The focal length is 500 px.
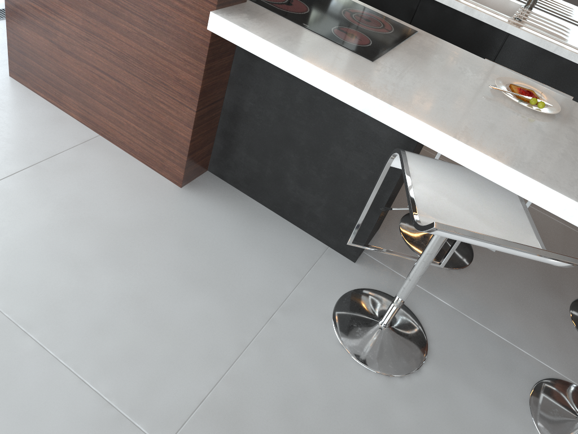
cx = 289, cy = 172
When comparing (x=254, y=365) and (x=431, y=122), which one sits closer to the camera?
(x=431, y=122)

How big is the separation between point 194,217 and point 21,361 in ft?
2.51

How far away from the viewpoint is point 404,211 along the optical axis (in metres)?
2.34

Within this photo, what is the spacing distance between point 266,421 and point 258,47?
3.57 feet

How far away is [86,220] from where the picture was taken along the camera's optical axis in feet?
5.80

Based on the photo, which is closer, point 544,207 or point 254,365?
point 544,207

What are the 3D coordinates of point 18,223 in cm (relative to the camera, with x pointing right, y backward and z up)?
(-91, -168, -17)

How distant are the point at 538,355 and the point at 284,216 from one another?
3.59 feet

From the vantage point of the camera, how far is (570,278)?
229cm

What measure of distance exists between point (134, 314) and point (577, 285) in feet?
6.35

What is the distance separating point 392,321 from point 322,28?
1.05m

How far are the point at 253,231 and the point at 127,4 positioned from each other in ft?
3.13

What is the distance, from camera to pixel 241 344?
155cm

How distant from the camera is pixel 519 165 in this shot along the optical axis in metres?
1.33

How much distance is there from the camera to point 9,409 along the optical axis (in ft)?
4.03

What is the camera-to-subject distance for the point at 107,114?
81.7 inches

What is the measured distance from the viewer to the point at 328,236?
1.99 m

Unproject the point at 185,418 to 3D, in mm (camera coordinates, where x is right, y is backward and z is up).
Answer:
(-275, -1331, -656)

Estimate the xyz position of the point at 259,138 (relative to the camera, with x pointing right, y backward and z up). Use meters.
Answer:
(-0.12, -1.95, 0.13)

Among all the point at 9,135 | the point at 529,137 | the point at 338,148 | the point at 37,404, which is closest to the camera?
the point at 37,404

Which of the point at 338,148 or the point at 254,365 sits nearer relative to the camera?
the point at 254,365

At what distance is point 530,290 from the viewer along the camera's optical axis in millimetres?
2143

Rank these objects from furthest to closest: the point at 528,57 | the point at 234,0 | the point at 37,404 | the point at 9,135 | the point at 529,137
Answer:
the point at 528,57
the point at 9,135
the point at 234,0
the point at 529,137
the point at 37,404
